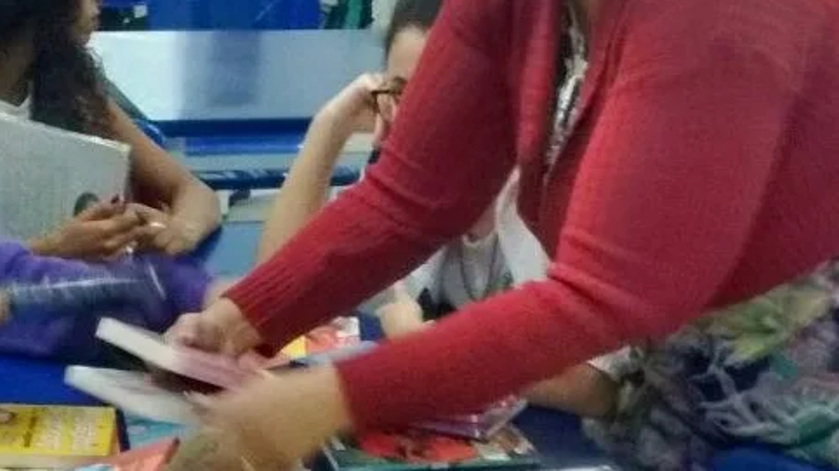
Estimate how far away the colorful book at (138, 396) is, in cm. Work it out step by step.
Edge pixels: (65, 371), (196, 415)
Actual span ≈ 11.4 cm
Span in pixels = √((196 − 65)² + (415 − 371)²) = 138 px
Focal length ≈ 1400 px
Depth = focal length × actual span ÷ span in pixels = 1400 × 11.4 ÷ 138 = 115.7 cm
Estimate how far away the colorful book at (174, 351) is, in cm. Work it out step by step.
Edge pixels: (95, 331), (245, 381)
Actual span ≈ 13.2 cm
Span in pixels = √((245 − 95)² + (381 − 331)²) = 158 px
Depth = focal length × actual span ÷ span in pixels = 1400 × 13.2 ÷ 158 = 117.0 cm
